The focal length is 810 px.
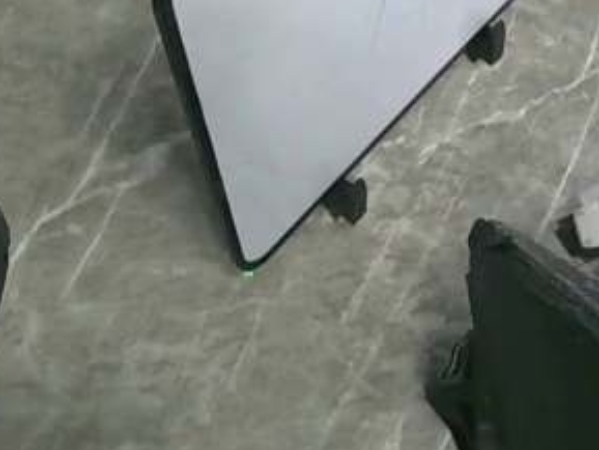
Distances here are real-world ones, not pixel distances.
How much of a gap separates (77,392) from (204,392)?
0.224 ft

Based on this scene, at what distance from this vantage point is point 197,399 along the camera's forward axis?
436 mm

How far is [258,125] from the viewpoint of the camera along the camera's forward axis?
0.35 meters

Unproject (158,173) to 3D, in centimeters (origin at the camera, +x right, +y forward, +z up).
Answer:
(-7.4, 42.1, 2.7)

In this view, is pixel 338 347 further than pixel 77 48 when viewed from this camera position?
Yes

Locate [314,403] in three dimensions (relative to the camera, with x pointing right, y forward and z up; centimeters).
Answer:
(0.8, 47.3, -10.0)

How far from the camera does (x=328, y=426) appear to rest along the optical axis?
1.570ft

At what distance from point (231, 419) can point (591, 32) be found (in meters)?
0.38

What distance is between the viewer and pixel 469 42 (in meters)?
0.52

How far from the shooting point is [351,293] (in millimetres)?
485

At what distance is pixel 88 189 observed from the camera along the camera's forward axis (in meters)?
0.40

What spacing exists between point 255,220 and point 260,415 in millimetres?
119

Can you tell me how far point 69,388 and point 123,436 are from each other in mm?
38

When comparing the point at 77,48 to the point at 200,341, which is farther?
the point at 200,341

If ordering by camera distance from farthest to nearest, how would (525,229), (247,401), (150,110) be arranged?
(525,229) → (247,401) → (150,110)

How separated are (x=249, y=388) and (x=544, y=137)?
27.2 cm

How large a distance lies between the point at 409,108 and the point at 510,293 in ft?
1.18

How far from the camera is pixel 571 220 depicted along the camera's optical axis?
1.338 ft

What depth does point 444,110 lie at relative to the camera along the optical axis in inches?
20.45

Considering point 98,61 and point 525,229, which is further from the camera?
point 525,229

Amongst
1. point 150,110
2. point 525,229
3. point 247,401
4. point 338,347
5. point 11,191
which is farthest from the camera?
point 525,229

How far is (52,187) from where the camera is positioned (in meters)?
0.39

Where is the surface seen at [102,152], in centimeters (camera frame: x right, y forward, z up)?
(-9.9, 40.4, 3.7)
